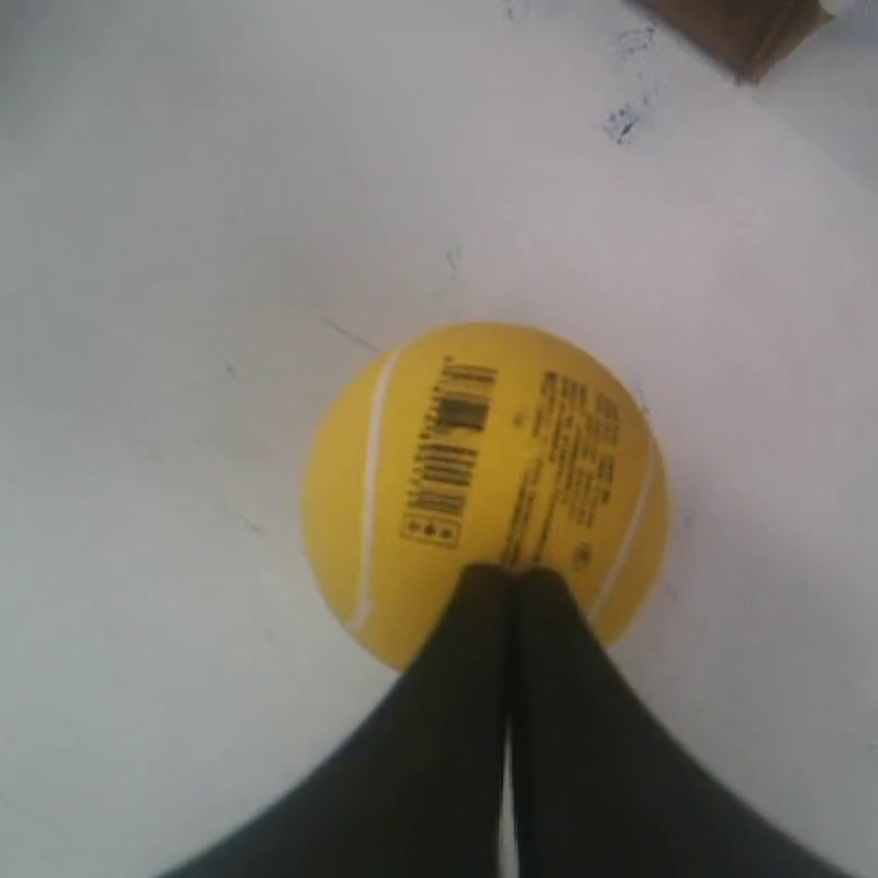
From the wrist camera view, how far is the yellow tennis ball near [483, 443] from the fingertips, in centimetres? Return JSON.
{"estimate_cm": 2.7}
